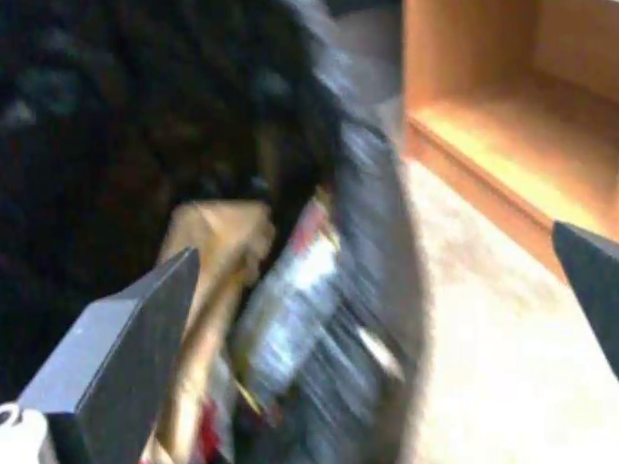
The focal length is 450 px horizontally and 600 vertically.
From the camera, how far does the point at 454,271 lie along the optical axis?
593 millimetres

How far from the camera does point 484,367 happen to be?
0.491m

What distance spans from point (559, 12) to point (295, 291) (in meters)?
0.704

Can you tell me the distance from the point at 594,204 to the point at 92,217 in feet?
1.820

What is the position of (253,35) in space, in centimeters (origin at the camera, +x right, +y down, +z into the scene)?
(-3.4, -8.9, 26.7)

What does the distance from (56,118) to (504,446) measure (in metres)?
0.431

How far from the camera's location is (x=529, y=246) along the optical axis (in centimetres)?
59.1

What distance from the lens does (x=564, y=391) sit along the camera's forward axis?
0.457 metres

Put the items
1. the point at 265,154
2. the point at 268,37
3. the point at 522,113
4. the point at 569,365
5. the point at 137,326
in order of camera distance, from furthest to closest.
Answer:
1. the point at 522,113
2. the point at 569,365
3. the point at 265,154
4. the point at 268,37
5. the point at 137,326

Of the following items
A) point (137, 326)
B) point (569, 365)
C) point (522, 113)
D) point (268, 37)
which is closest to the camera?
point (137, 326)

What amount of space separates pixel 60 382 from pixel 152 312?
2.2cm

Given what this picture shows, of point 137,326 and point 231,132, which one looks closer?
point 137,326

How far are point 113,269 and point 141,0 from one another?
15.9cm

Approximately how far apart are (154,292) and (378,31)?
2.764 feet

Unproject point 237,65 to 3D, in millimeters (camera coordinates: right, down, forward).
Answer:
(-46, -81, 292)

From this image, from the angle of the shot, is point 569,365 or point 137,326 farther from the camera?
point 569,365

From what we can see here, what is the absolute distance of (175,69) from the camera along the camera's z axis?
0.981 feet

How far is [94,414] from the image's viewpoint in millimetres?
81

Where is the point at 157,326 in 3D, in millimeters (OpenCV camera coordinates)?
(-34, 16, 105)

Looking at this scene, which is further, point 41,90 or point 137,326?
point 41,90

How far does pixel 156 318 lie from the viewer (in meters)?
0.104

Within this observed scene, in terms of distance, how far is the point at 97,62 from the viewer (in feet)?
0.956

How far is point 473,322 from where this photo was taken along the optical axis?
0.534m
